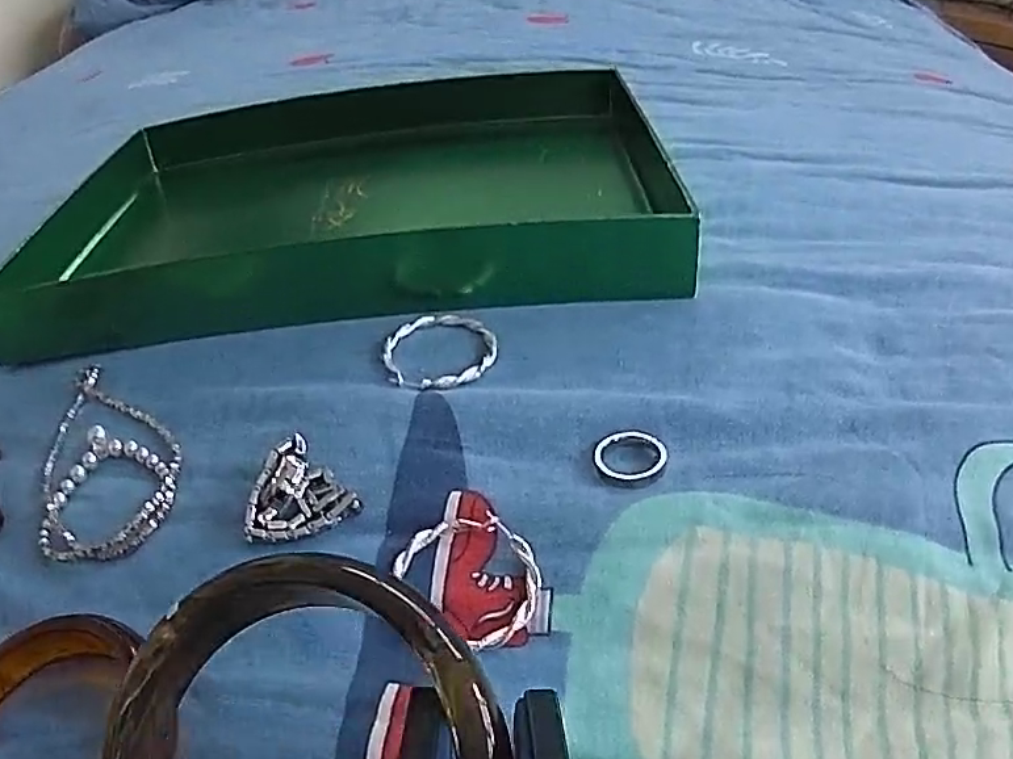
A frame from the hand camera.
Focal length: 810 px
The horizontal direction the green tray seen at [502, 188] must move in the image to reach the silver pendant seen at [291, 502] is left.
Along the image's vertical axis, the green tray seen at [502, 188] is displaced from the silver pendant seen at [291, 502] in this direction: up.
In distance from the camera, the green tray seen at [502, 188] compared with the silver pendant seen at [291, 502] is farther.
